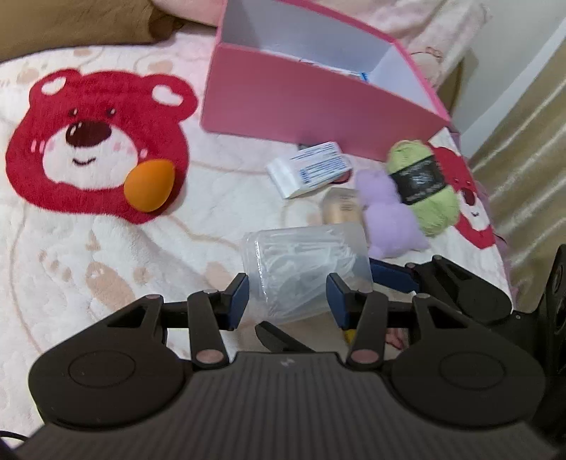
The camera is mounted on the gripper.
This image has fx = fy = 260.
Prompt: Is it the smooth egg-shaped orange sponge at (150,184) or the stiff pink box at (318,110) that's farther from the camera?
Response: the stiff pink box

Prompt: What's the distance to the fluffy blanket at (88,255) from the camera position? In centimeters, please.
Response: 16.8 cm

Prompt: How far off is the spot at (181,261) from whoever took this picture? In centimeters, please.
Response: 20.0 cm

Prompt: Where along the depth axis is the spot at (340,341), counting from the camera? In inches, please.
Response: 8.4 in

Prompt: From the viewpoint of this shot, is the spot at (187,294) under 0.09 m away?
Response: no

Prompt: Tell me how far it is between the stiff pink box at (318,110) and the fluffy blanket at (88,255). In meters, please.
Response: 0.253 m

